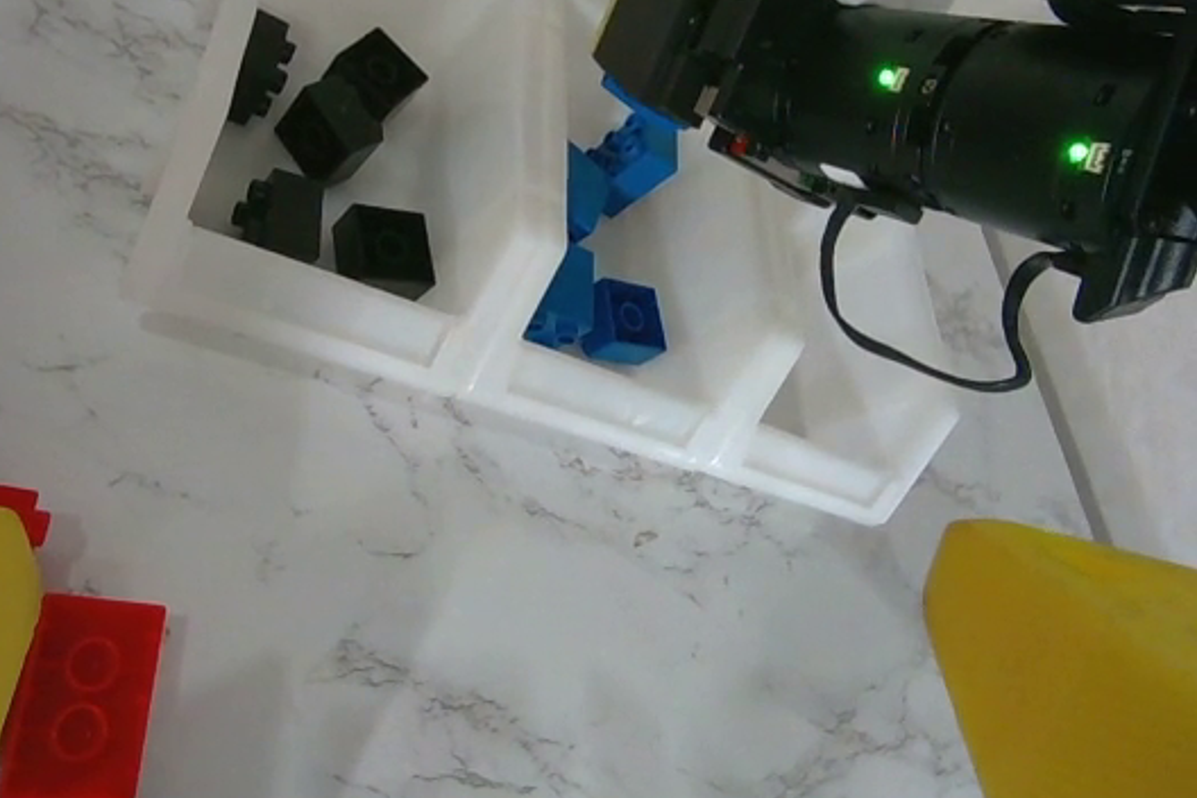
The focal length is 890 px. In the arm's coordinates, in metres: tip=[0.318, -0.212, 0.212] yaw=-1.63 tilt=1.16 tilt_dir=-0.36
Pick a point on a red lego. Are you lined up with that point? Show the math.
Red lego: at (73, 740)
Where the gripper would land if lowered straight down: (83, 705)
Gap right in the picture ≈ -0.001 m
Gap up in the picture ≈ -0.008 m
Picture right, in the arm's axes = (cos(yaw), sin(yaw)) = (cos(-1.63), sin(-1.63)) = (-0.059, -0.998)
Picture up, in the arm's axes = (-sin(yaw), cos(yaw)) = (0.998, -0.059)
Move = gap right × picture right + gap up × picture up = -0.001 × (-0.059, -0.998) + (-0.008) × (0.998, -0.059) = (-0.008, 0.001) m
Target = tip + move = (0.318, -0.212) + (-0.008, 0.001) = (0.310, -0.211) m
Distance to move = √((-0.008)² + 0.001²) = 0.008 m
Lined up (within 0.02 m)? 0.008 < 0.02, so yes
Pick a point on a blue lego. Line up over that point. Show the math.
Blue lego: at (626, 334)
Where the gripper would land if lowered straight down: (83, 705)
Gap right in the picture ≈ 0.193 m
Gap up in the picture ≈ 0.164 m
Picture right, in the arm's axes = (cos(yaw), sin(yaw)) = (cos(-1.63), sin(-1.63)) = (-0.059, -0.998)
Picture up, in the arm's axes = (-sin(yaw), cos(yaw)) = (0.998, -0.059)
Move = gap right × picture right + gap up × picture up = 0.193 × (-0.059, -0.998) + 0.164 × (0.998, -0.059) = (0.152, -0.202) m
Target = tip + move = (0.318, -0.212) + (0.152, -0.202) = (0.470, -0.414) m
Distance to move = √(0.152² + (-0.202)²) = 0.253 m
Lined up to begin with (within 0.02 m)? 0.253 ≥ 0.02, so no
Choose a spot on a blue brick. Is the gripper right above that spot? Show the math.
Blue brick: at (638, 157)
Where the gripper would land if lowered straight down: (83, 705)
Gap right in the picture ≈ 0.187 m
Gap up in the picture ≈ 0.245 m
Picture right, in the arm's axes = (cos(yaw), sin(yaw)) = (cos(-1.63), sin(-1.63)) = (-0.059, -0.998)
Picture up, in the arm's axes = (-sin(yaw), cos(yaw)) = (0.998, -0.059)
Move = gap right × picture right + gap up × picture up = 0.187 × (-0.059, -0.998) + 0.245 × (0.998, -0.059) = (0.233, -0.201) m
Target = tip + move = (0.318, -0.212) + (0.233, -0.201) = (0.551, -0.413) m
Distance to move = √(0.233² + (-0.201)²) = 0.308 m
Lined up (within 0.02 m)? 0.308 ≥ 0.02, so no
